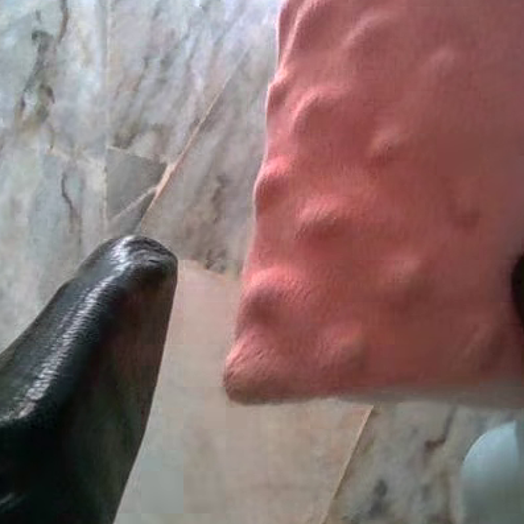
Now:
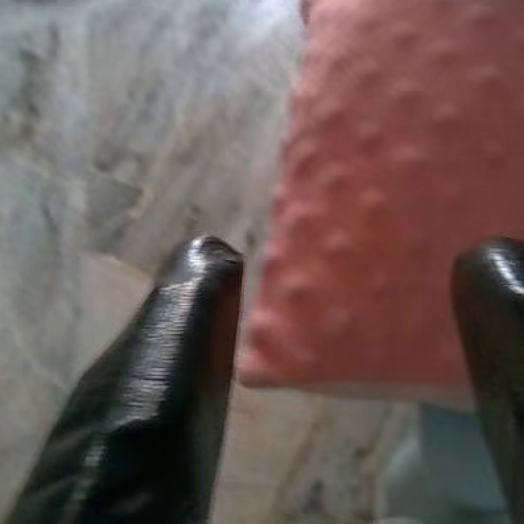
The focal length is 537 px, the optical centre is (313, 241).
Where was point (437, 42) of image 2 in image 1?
out of view
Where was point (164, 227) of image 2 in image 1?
[189, 201]
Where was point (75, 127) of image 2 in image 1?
[91, 104]
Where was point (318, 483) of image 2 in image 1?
[382, 482]
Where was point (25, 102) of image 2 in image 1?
[39, 83]
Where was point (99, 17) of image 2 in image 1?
out of view
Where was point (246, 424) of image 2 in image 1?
[293, 416]
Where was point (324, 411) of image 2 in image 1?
hidden
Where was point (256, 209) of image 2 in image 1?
hidden
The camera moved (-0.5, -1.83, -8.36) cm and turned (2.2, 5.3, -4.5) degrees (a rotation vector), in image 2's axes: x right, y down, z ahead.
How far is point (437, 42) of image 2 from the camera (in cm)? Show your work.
In image 1: out of view, so can't triangulate
Depth by eye ≈ 20.4 cm
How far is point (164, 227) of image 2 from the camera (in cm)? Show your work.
In image 1: (189, 201)
Lens distortion: small
Without the rotation = (189, 201) rotated by (-2.2, -5.3, 4.5) degrees = (139, 209)
Shift in x = 139 - 164 = -25 px
Pixels from centre = 139 - 313 = -174 px
Depth = (focal length × move right - pixels from centre × move ahead) / shift = (537 × (-0.5) - (-174) × (-8.36)) / (-25) = (-268.5 - 1454.64) / (-25) = -1723.14 / (-25) = 68.9 cm
